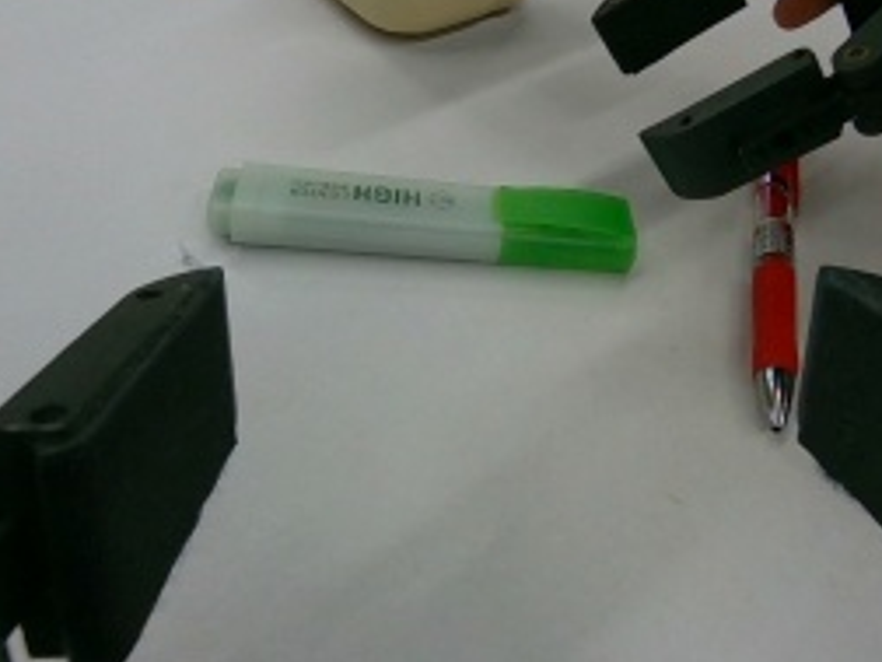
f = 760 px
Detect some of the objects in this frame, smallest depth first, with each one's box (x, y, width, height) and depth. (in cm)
- green highlighter: [210, 165, 427, 108]; 20.9 cm
- red pen: [752, 161, 50, 270]; 24.5 cm

